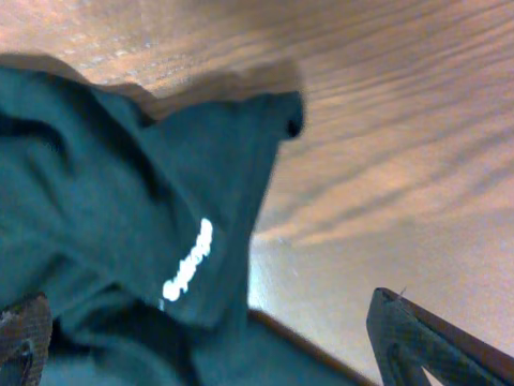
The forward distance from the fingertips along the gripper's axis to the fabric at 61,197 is 119mm.
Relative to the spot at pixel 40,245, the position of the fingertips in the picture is lower.
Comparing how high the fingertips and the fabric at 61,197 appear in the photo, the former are lower.
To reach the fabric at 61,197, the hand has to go left.
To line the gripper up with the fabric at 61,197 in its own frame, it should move 89mm to the left and 20mm down.
